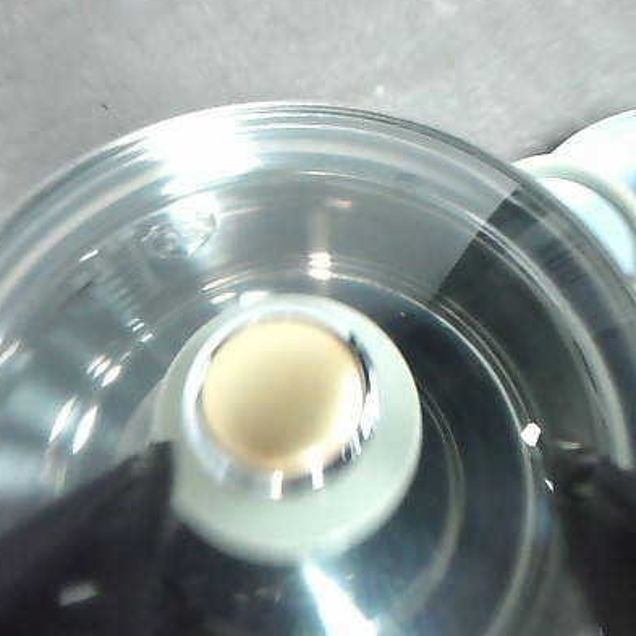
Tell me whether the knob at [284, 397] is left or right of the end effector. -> The knob at [284, 397]? left.
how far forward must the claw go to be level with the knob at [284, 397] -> Approx. 1.8 inches.
